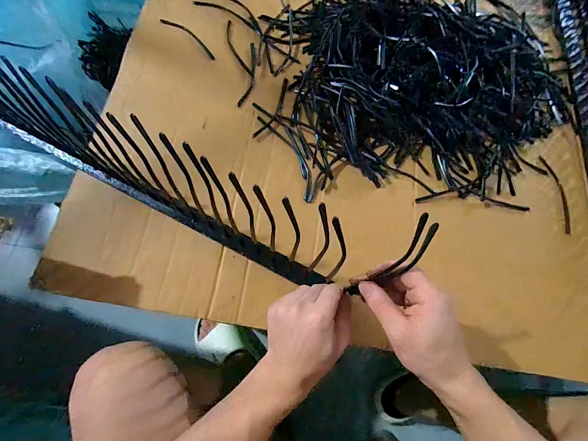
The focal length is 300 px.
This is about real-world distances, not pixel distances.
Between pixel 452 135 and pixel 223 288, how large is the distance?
0.399 meters

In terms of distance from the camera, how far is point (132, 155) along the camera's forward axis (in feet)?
1.352

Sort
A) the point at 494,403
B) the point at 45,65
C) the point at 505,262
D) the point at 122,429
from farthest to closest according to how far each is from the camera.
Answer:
1. the point at 45,65
2. the point at 505,262
3. the point at 122,429
4. the point at 494,403

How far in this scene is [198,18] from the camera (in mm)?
524

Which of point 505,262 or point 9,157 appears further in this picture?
point 9,157

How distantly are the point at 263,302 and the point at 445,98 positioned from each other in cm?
39.4

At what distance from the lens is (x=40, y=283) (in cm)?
38.0

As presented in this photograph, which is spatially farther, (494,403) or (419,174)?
(419,174)

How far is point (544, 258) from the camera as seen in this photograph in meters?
0.413

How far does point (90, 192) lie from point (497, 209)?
0.580 meters

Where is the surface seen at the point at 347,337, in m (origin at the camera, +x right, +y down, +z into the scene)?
(0.058, 0.128, 0.326)

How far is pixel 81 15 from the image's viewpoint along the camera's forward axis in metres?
0.779

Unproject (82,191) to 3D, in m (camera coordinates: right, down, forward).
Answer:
(-0.296, -0.041, 0.417)

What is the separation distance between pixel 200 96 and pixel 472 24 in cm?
44.6

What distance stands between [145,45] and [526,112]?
626 mm

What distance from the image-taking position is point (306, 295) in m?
0.329

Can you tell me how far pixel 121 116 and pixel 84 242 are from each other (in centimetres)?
19.4

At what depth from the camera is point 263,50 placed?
508 millimetres

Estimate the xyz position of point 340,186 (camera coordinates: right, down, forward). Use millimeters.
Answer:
(68, -49, 439)

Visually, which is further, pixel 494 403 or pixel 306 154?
pixel 306 154

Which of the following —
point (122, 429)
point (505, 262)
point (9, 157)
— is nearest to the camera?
point (122, 429)

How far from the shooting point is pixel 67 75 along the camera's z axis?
2.148 feet

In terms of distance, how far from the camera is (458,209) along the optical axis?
428mm
